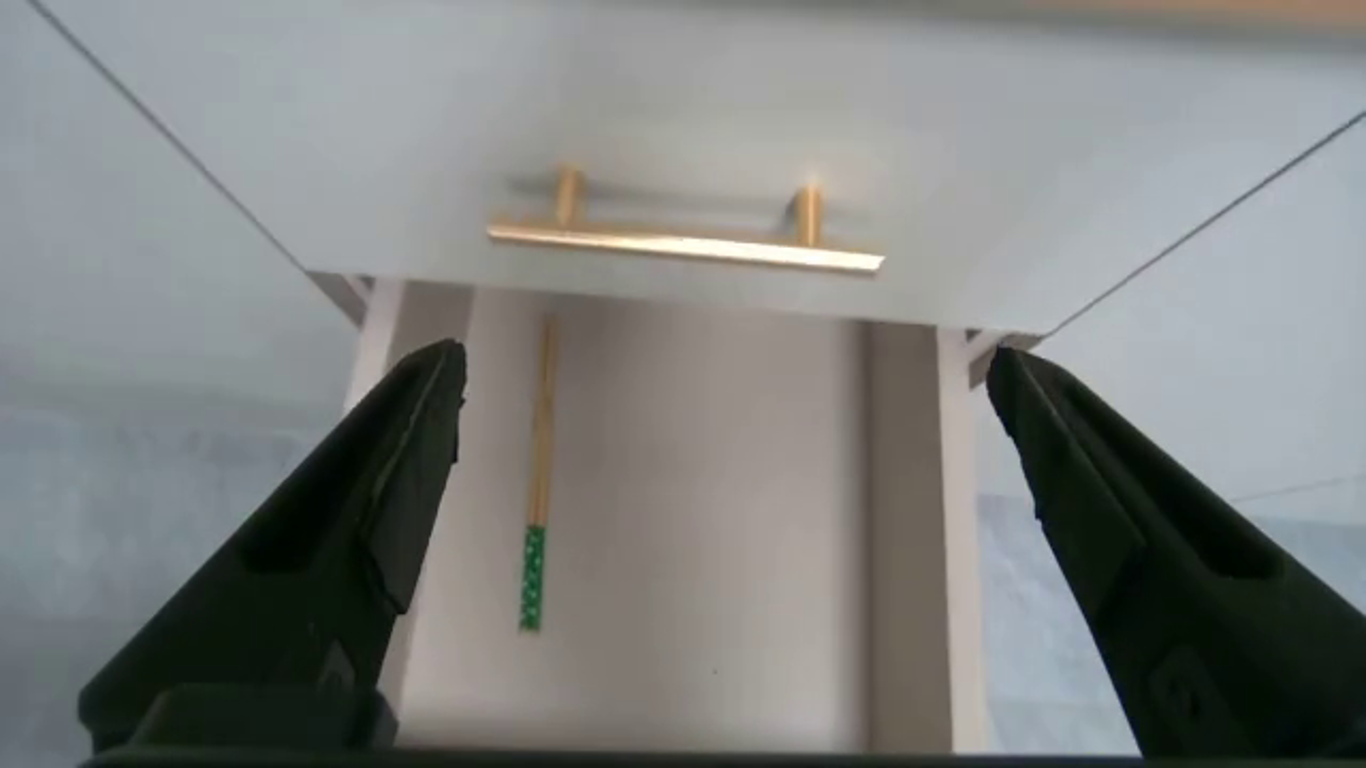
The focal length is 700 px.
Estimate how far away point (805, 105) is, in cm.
21.3
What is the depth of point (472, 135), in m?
0.237
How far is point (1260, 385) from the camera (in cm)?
41.3
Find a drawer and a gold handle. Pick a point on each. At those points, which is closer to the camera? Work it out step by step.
Drawer: at (1021, 148), depth ≈ 22.5 cm
Gold handle: at (803, 252), depth ≈ 26.0 cm
Depths: 22.5 < 26.0
Closer to the camera: drawer
